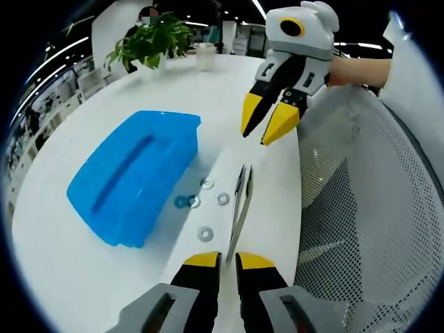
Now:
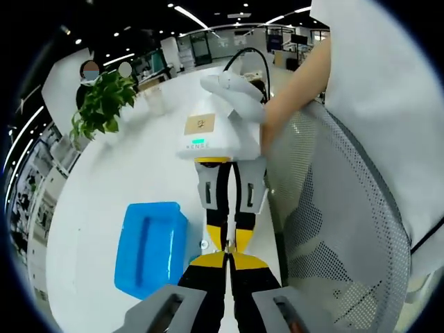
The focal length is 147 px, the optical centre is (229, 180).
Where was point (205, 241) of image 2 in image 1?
[209, 179]
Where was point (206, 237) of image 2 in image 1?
[212, 174]
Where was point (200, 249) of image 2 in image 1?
[201, 187]
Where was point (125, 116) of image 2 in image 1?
[168, 64]
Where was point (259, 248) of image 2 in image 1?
[280, 215]
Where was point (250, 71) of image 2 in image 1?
hidden
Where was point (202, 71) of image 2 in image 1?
[255, 58]
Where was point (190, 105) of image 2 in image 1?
[236, 74]
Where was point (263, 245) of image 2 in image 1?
[286, 213]
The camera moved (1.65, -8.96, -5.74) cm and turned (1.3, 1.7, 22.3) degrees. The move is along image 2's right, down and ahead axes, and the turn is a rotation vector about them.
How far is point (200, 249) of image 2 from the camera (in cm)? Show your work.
Match in image 1: (201, 187)
Lens distortion: too large to triangulate
Estimated depth ≈ 22.5 cm
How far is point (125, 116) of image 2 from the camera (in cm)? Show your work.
Match in image 1: (168, 64)
Lens distortion: too large to triangulate
Estimated depth ≈ 74.9 cm
